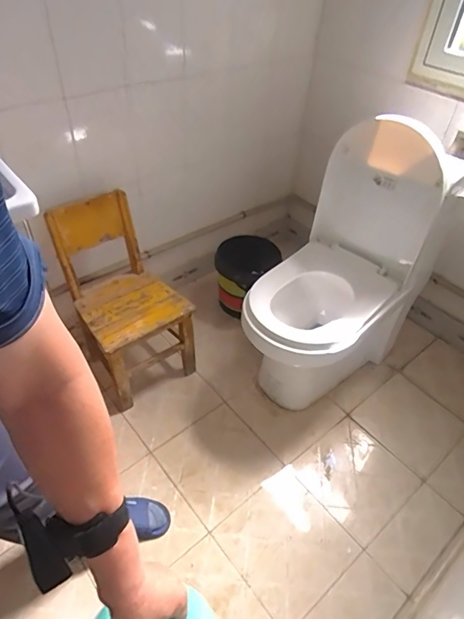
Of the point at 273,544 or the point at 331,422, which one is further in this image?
the point at 331,422

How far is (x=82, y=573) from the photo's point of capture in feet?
3.606

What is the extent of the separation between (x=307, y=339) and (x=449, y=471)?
2.113 feet

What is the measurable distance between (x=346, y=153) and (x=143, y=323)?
0.791 m

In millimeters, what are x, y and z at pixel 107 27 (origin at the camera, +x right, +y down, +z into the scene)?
(-329, -742, 1118)

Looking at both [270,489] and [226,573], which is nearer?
[226,573]

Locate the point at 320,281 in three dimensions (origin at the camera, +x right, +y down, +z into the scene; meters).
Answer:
(0.305, -0.096, 1.456)

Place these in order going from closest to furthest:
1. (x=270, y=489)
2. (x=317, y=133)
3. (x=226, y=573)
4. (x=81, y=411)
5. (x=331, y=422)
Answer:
(x=81, y=411) < (x=226, y=573) < (x=270, y=489) < (x=331, y=422) < (x=317, y=133)

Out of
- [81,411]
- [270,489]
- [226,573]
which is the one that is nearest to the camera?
[81,411]

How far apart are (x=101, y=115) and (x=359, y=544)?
140.4cm

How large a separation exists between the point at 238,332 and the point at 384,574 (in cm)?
88.9

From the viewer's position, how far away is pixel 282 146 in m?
1.771

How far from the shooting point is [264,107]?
1.697 m

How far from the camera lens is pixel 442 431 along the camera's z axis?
4.607 ft

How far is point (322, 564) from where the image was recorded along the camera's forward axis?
1125mm

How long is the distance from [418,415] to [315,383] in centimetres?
37.2

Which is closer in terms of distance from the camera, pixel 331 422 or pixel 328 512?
pixel 328 512

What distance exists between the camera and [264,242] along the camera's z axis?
5.519ft

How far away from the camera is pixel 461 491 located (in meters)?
1.247

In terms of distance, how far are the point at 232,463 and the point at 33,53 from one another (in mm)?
1234

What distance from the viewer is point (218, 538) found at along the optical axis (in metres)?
1.154

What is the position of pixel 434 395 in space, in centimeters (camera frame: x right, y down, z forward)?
(71.9, 30.5, 150.7)

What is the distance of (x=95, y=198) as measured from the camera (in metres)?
1.288
